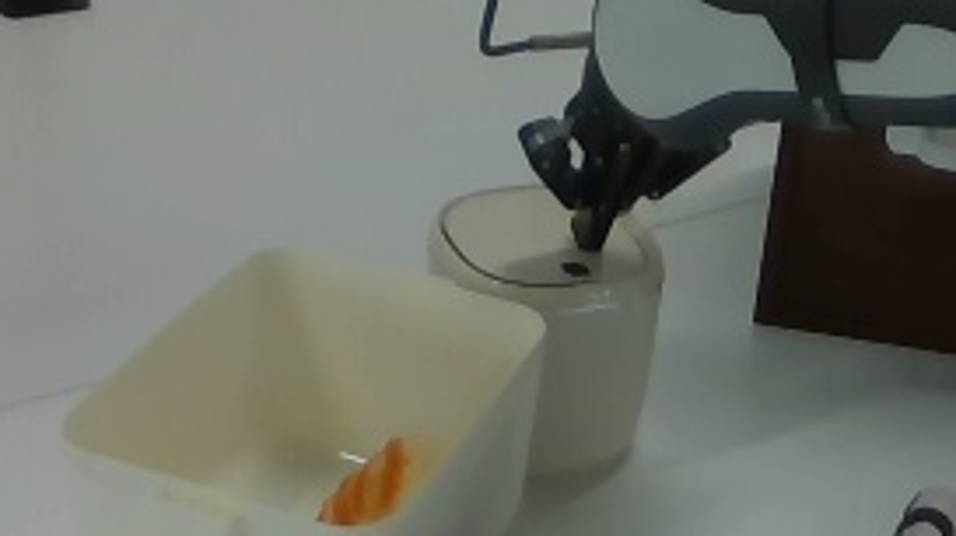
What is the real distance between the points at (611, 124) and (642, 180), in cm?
5.3
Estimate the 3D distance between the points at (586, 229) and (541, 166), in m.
0.08
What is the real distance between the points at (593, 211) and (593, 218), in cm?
0.4
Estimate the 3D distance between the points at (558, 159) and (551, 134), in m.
0.01
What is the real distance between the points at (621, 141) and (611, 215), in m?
0.08
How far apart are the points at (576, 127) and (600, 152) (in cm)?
2.8
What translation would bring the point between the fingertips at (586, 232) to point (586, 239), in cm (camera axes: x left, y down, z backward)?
0.0, 0.5, 1.5
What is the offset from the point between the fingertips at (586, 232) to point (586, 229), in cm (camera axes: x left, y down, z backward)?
0.0, 0.0, 1.8
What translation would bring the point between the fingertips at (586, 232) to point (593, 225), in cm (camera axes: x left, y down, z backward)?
-0.4, -0.2, 2.5
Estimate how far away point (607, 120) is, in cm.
115.5
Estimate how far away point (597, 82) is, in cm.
113.3
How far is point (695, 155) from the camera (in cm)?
121.0
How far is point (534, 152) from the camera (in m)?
1.16
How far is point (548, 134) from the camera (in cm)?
116.2
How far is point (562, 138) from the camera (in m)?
1.17
